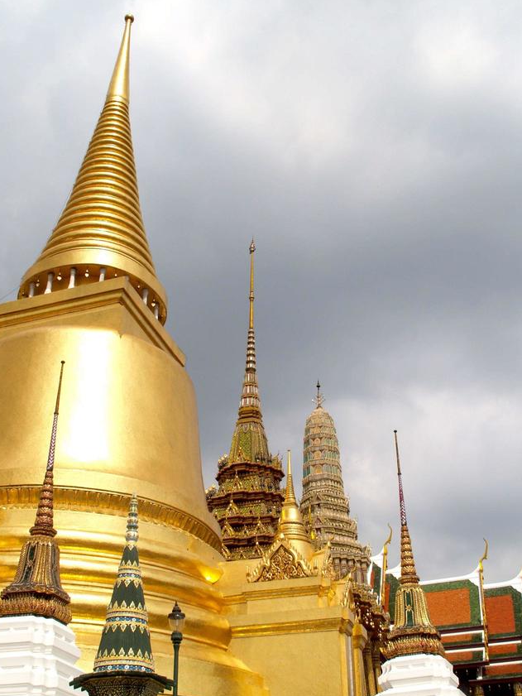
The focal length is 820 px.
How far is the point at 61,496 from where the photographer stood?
1109 cm

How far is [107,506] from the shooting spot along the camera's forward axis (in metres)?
11.3

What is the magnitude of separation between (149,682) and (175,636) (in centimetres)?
373

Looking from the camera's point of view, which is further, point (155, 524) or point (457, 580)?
point (457, 580)

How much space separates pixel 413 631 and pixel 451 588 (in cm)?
1355

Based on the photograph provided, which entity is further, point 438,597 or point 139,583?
point 438,597

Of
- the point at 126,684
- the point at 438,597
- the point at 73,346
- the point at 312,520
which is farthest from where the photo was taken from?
the point at 312,520

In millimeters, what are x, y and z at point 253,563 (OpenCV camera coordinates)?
(-112, 3239, 12312)

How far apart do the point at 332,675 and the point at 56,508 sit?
13.9 ft

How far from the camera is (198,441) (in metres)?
14.5

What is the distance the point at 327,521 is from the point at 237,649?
22776 millimetres

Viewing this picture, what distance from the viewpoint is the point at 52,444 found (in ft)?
27.8

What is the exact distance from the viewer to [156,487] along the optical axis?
1188 centimetres

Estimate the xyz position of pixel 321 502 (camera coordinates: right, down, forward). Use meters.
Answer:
(2.54, 6.51, 34.51)

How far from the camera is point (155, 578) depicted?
10.7 meters

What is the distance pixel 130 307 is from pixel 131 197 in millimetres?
3595

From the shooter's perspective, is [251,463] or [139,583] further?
[251,463]

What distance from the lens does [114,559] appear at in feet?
35.0

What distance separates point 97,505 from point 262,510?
15568mm

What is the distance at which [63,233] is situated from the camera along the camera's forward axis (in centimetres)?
1562

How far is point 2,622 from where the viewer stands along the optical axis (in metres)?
7.14

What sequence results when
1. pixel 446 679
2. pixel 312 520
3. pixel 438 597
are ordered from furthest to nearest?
pixel 312 520 > pixel 438 597 > pixel 446 679

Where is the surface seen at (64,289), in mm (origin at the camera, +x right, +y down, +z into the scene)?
(-3535, -1053, 14695)
